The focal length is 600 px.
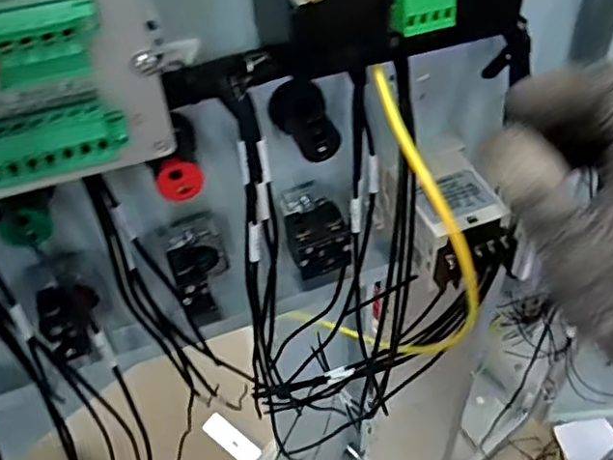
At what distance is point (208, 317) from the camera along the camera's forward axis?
1.222 ft

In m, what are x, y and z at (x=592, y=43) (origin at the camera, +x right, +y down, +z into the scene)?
(0.166, -0.108, 0.347)

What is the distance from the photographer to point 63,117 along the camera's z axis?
0.18m

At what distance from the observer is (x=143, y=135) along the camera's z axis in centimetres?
19.5

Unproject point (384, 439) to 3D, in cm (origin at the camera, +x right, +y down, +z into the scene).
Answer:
(22.9, 61.2, 175.0)

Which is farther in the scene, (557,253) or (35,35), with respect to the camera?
(557,253)

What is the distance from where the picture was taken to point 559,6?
0.33 metres

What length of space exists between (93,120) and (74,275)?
15.7cm

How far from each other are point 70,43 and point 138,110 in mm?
34

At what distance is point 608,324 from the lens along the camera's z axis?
0.22 m

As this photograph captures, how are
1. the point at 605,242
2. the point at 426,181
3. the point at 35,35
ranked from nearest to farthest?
1. the point at 35,35
2. the point at 605,242
3. the point at 426,181

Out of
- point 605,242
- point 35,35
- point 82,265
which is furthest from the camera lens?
point 82,265

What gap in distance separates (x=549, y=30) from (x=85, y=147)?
0.27 m

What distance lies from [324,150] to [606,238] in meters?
0.13

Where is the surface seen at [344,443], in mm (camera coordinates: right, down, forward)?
(67, 378, 1063)

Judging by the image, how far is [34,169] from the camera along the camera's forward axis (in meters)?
0.18

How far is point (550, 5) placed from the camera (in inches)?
12.78

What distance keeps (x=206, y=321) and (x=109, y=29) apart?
230 mm

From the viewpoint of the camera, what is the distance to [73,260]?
315mm

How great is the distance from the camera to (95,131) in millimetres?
179

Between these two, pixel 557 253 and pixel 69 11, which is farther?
pixel 557 253

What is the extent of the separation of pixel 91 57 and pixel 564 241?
0.17 metres
